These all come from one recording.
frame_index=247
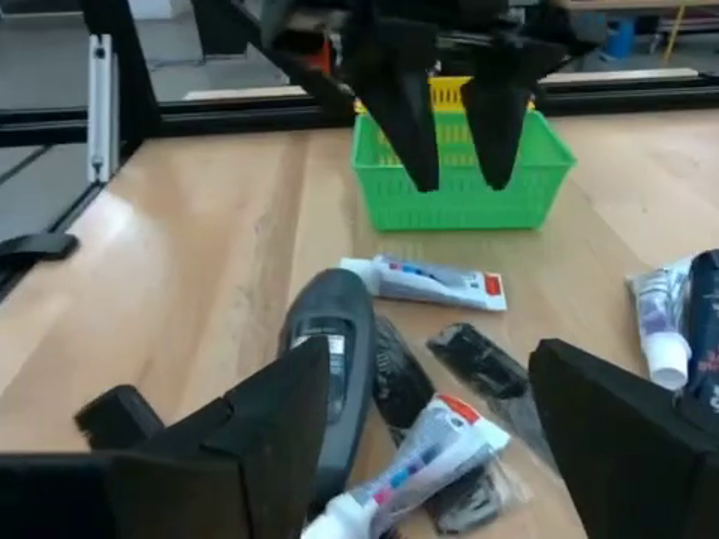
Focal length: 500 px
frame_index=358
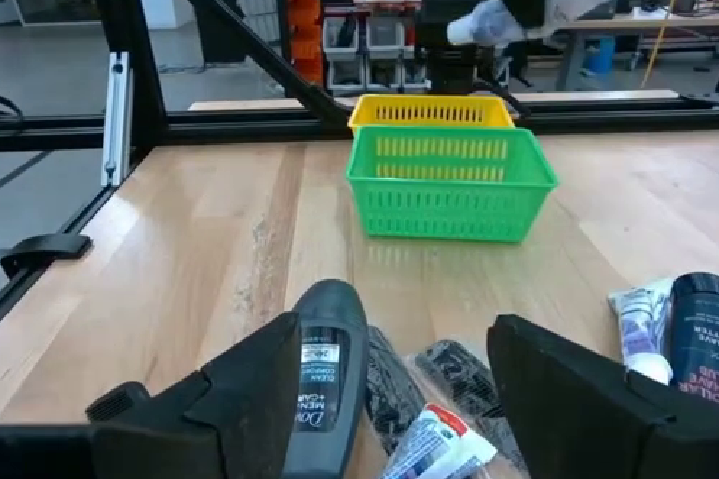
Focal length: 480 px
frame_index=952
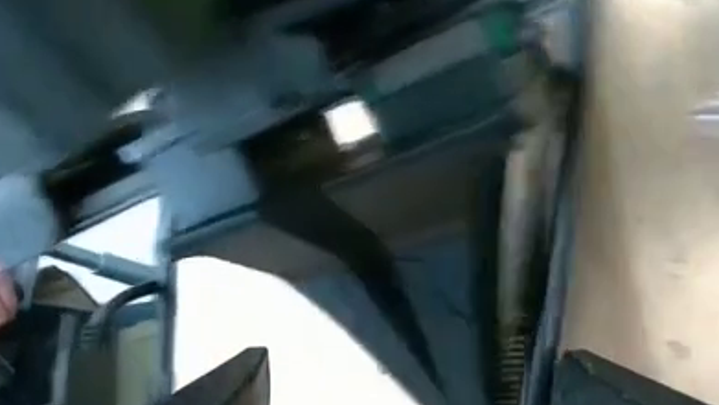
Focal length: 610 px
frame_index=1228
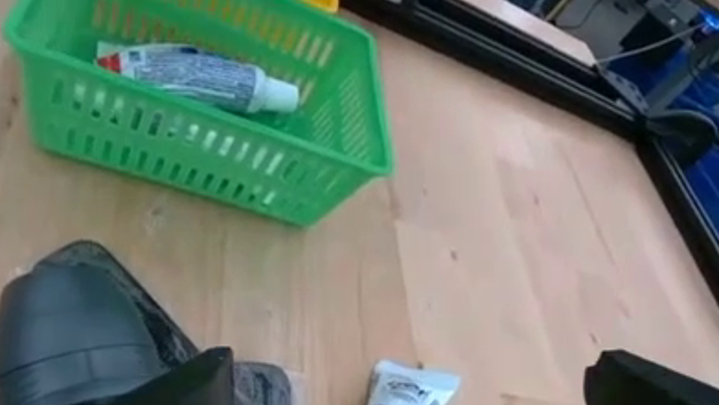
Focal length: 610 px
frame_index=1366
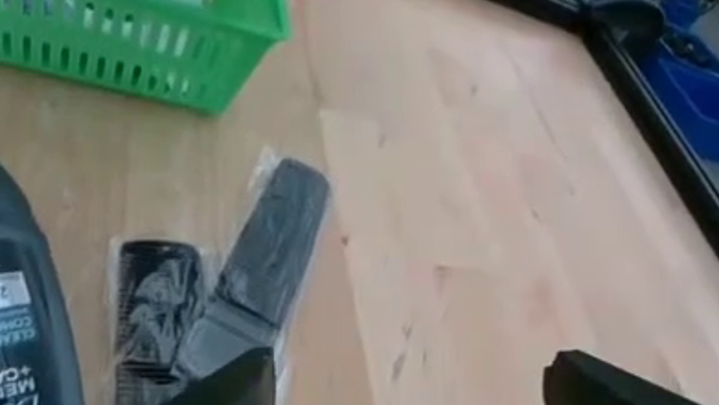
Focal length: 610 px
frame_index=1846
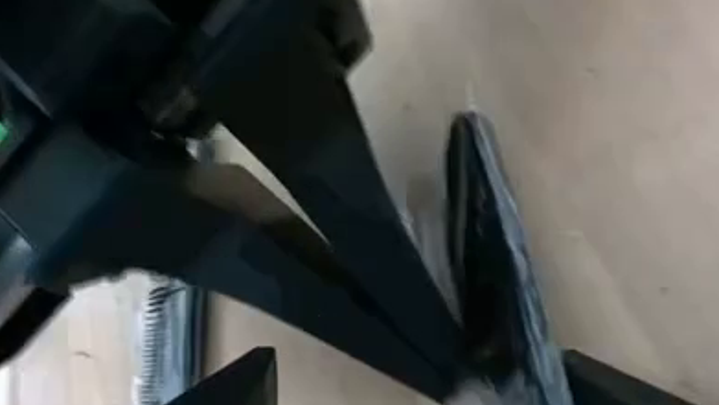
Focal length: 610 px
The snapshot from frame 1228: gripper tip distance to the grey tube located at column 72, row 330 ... 10.5 centimeters.
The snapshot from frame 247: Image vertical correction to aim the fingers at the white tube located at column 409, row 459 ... Down.
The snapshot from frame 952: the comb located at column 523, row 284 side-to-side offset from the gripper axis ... Right 2.7 centimeters.
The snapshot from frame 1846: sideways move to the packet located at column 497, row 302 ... Right 1.8 centimeters.
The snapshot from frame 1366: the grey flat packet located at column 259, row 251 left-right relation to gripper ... Left.
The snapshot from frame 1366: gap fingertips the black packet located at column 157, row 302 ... 13.0 centimeters.
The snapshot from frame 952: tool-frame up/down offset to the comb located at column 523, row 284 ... Up 0.6 centimeters.
